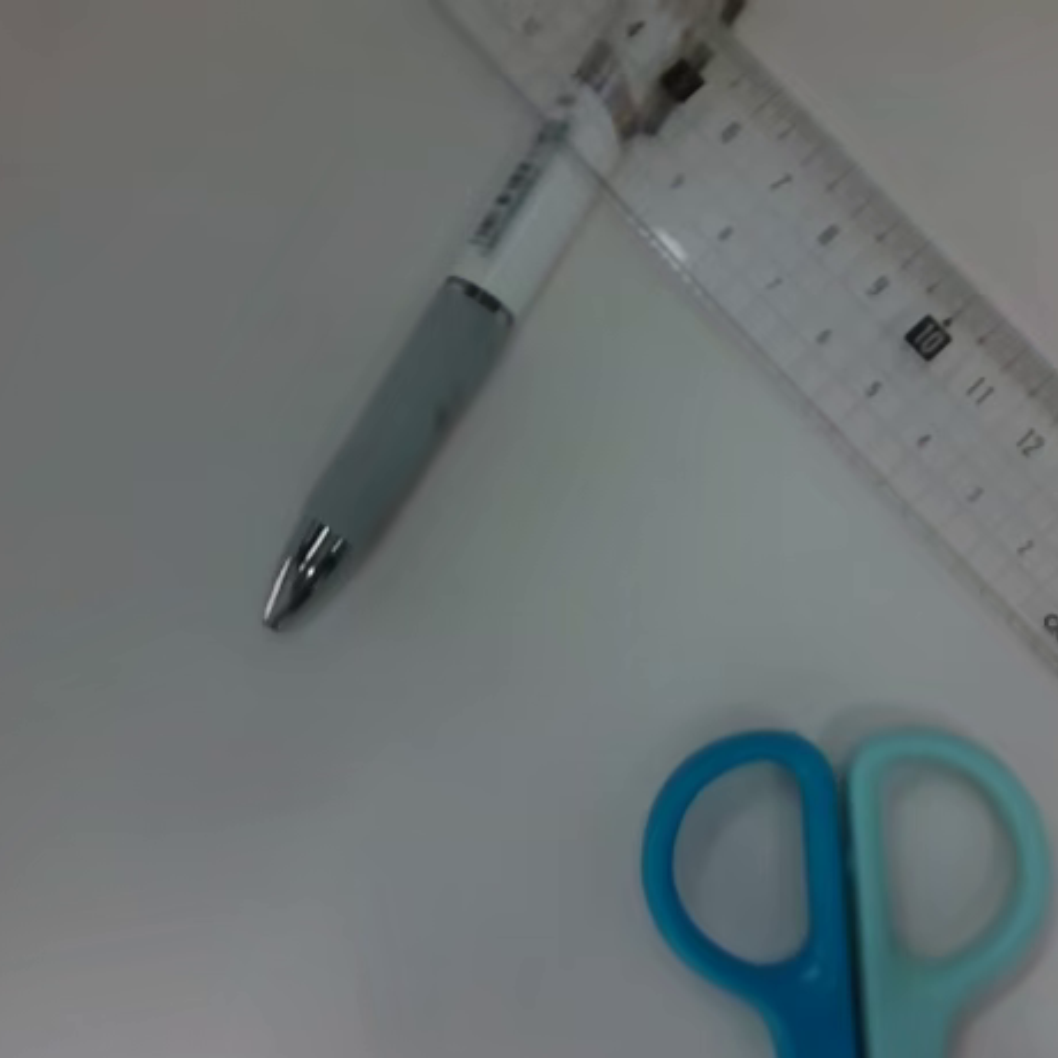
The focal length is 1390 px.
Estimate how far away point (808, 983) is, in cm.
18.2
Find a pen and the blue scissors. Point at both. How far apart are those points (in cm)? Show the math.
Pen: at (433, 403), depth ≈ 19.5 cm
Blue scissors: at (847, 886), depth ≈ 18.6 cm
Offset in the image plane ≈ 8.6 cm
Depth offset = 19.5 − 18.6 = 0.9 cm
Total distance = √(offset in the image plane² + depth offset²) = √(8.6² + 0.9²) = 8.6 cm
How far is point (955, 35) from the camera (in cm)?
20.5
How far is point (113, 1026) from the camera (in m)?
0.191
